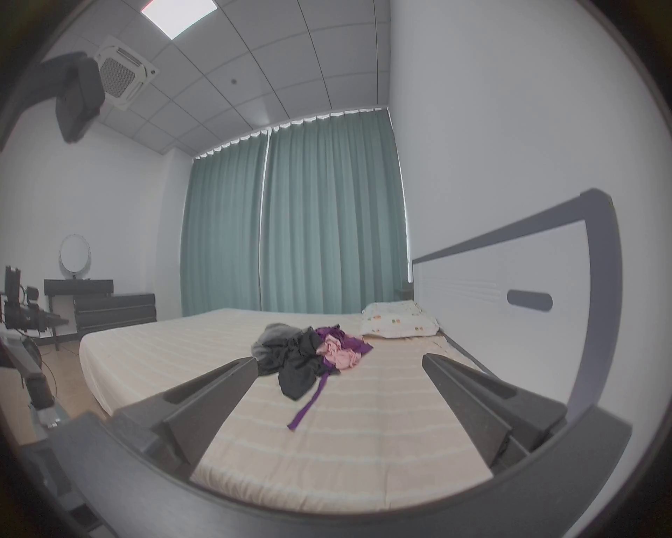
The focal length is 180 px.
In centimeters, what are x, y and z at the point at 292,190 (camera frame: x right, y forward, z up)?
(-52.7, 206.5, 95.5)

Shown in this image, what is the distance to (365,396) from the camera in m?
0.45

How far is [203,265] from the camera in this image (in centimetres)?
230.5

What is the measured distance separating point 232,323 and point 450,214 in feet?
5.02

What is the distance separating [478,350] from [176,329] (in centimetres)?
161.3

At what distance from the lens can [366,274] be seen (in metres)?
1.91

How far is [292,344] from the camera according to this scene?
0.72 m

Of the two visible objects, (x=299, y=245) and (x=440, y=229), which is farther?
(x=299, y=245)

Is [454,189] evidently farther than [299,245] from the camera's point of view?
No

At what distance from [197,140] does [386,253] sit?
3.33 m

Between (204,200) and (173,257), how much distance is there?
103.3 cm

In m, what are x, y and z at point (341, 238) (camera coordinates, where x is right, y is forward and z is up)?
(0.060, 1.951, 0.334)

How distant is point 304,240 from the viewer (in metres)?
2.02

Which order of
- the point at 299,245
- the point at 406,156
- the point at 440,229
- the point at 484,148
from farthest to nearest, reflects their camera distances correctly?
1. the point at 299,245
2. the point at 406,156
3. the point at 440,229
4. the point at 484,148

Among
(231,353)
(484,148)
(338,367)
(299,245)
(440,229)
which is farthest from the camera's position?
(299,245)

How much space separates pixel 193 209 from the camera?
7.815 ft

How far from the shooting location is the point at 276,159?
2119 millimetres

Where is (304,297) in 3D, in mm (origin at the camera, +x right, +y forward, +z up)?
(-351, 2011, -318)

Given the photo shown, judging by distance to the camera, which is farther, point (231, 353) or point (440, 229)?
point (440, 229)

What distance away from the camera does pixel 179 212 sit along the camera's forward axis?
7.633ft

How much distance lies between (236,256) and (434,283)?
224.0cm

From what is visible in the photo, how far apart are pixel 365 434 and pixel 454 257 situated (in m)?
0.75

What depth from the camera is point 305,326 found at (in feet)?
3.93
